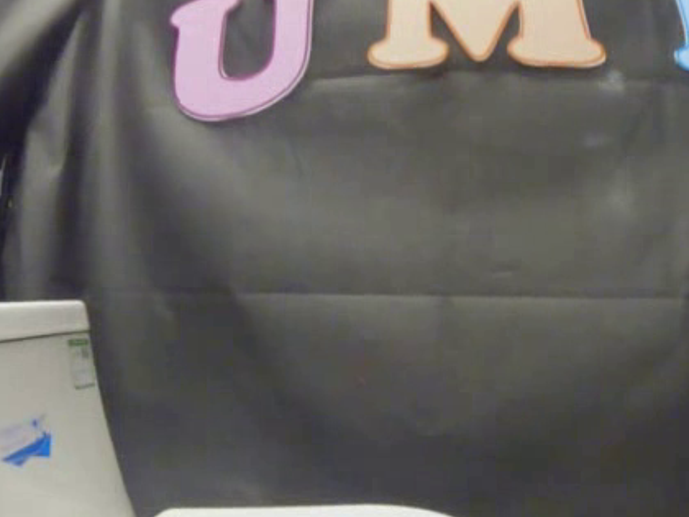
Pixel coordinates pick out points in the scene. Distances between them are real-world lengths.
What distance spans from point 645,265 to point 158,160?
0.81 meters

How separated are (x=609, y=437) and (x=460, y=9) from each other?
789 mm

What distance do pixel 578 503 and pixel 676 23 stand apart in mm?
899

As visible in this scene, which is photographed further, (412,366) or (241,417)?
(241,417)

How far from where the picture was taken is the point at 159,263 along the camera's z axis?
885 millimetres

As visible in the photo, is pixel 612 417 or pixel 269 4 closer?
pixel 612 417

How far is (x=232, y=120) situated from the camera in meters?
0.88

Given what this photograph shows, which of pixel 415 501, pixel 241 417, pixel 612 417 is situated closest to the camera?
pixel 612 417

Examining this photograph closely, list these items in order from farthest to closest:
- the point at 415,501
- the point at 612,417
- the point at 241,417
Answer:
the point at 241,417, the point at 415,501, the point at 612,417

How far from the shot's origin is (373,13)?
803 millimetres

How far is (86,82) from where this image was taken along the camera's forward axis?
3.015 feet

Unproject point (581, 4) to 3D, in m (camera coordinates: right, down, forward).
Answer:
(0.339, -0.495, 0.726)

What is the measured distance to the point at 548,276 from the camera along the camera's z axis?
70.6 centimetres

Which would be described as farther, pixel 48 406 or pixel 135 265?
pixel 135 265

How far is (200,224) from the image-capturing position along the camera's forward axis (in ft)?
2.84

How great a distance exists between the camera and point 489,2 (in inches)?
29.82

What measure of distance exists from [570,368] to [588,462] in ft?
0.53

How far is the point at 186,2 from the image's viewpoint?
3.027 ft

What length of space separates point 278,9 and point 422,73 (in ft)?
1.01

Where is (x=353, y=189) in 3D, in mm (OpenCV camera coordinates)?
(10, -119, 806)

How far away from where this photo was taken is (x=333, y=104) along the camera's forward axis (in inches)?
32.48

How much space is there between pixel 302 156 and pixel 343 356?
35.7 cm

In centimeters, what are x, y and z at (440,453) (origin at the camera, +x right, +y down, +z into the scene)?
(13.0, 31.9, 71.4)
